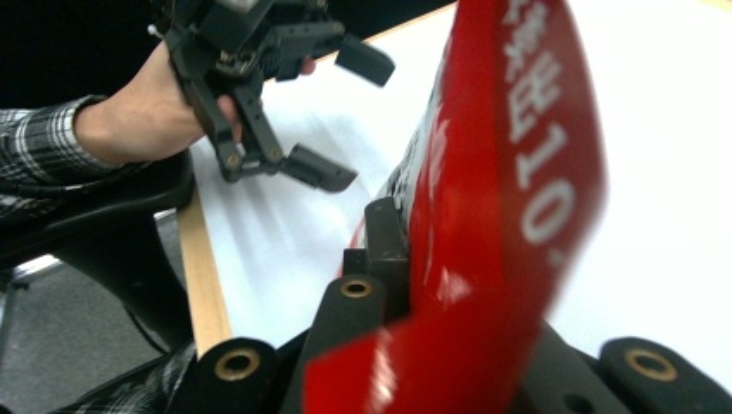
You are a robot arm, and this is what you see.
Relative to the camera, point (382, 157) sits at a depth of 0.31 m.
Relative to the camera, point (285, 25) sits at a depth of 0.23 m.
Relative to the camera, point (413, 43) sits at a depth of 0.40 m.
Relative to the camera, point (235, 245) sits at a depth of 0.29 m.
Relative to the camera, point (313, 40) sits at a depth of 0.24 m.
